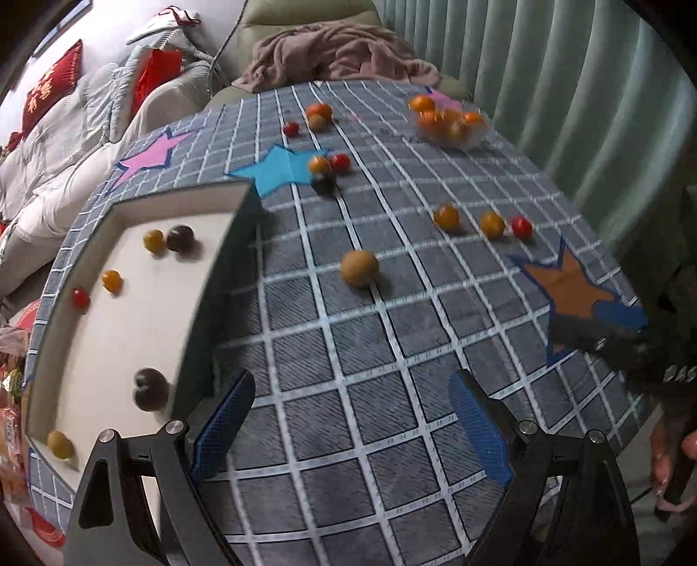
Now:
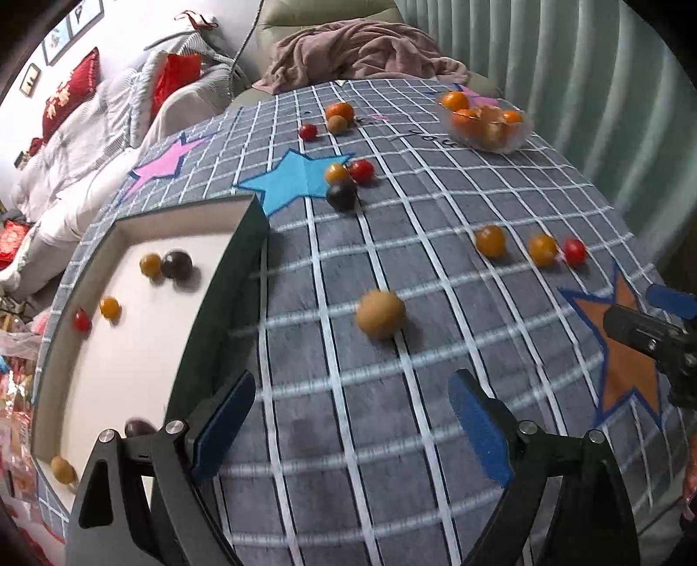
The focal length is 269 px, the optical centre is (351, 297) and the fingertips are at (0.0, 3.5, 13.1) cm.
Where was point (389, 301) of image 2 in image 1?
[365, 259]
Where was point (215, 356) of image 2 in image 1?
[220, 313]
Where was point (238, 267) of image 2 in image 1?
[238, 239]
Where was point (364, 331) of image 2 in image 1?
[346, 283]
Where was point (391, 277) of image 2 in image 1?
[365, 245]
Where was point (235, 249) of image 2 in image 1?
[235, 224]
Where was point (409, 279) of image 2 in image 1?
[380, 246]
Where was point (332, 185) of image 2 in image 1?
[315, 173]
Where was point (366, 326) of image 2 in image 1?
[347, 278]
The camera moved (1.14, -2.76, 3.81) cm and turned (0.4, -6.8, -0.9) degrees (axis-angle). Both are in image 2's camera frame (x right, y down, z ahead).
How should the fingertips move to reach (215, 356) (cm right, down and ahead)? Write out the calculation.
Same point in image 1: (220, 313)
Lens distortion: too large to triangulate
Estimated depth ≈ 14.5 cm
Right of the camera ≈ -8.2 cm
Down from the camera ≈ 3.5 cm
From the fingertips = (right, down, depth) - fingertips = (-8.2, 3.5, 14.5) - (0.0, 3.5, 13.1) = (-8.2, 0.0, 1.4) cm
Would the fingertips close on that exact spot? no
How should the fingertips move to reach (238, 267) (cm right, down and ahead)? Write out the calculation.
Same point in image 1: (238, 239)
Lens distortion: small
Without the rotation = (238, 239) rotated by (-0.4, 6.8, 0.9) degrees = (275, 242)
Disparity in x = 275 - 238 = 37 px
Pixels from centre = 275 - 351 = -76 px
Depth = (focal length × move right - pixels from centre × move ahead) / disparity = (269 × 1.14 - (-76) × 3.81) / 37 = (306.66 - (-289.56)) / 37 = 596.22 / 37 = 16.1 cm
Right of the camera ≈ -7.3 cm
Down from the camera ≈ -1.9 cm
From the fingertips = (right, down, depth) - fingertips = (-7.3, -1.9, 16.1) - (0.0, 3.5, 13.1) = (-7.3, -5.4, 3.0) cm
Would the fingertips close on that exact spot? no
